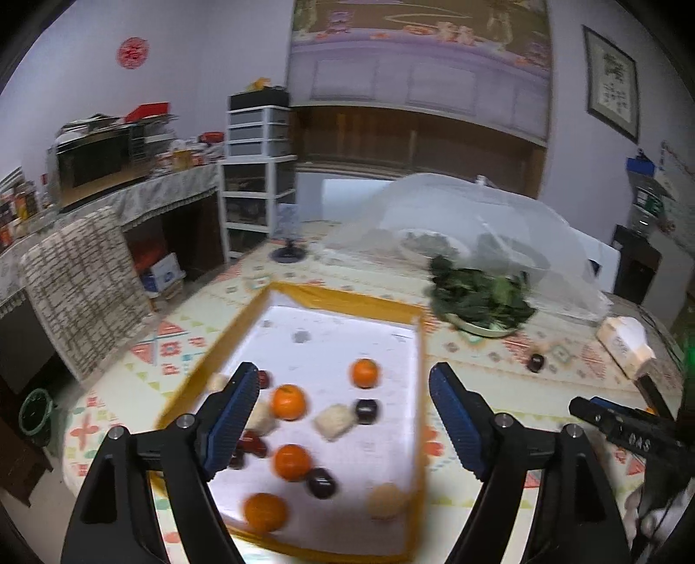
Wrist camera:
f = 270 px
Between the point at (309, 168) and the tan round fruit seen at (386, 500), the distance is 165.7 centimeters.
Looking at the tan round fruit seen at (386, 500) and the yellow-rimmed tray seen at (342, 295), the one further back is the yellow-rimmed tray.
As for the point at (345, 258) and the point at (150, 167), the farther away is the point at (150, 167).
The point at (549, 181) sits 108.6 centimeters from the camera.
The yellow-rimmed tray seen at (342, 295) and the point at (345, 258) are 17.9 centimeters apart.
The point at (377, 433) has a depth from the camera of 24.1 centimeters.
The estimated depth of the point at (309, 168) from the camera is 150.9 centimeters.
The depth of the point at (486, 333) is 37.1 centimeters.
